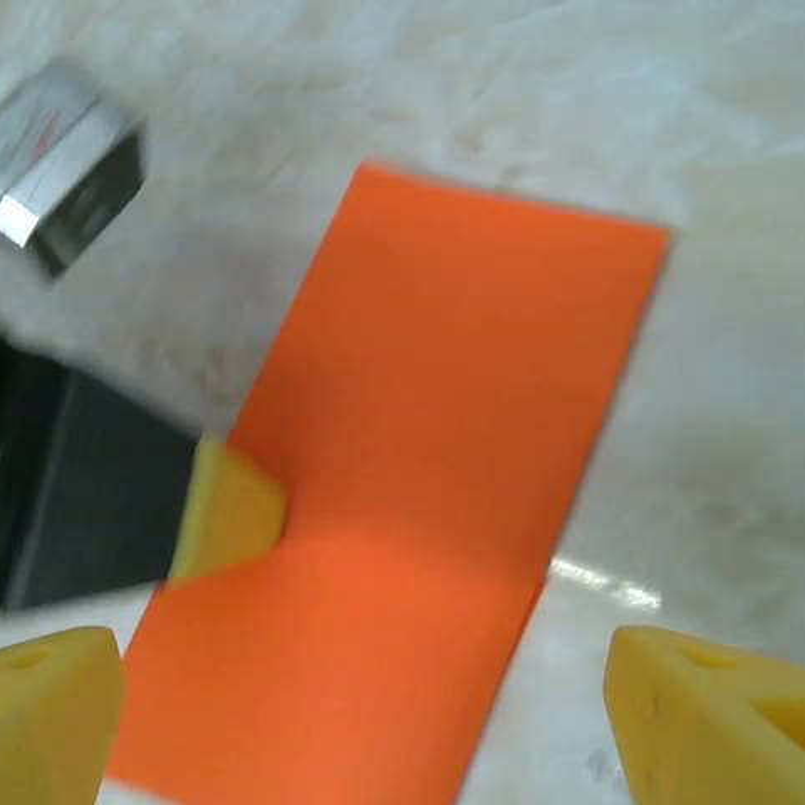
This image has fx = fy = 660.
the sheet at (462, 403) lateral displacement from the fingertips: Right 1 inch
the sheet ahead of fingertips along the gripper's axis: 4 inches
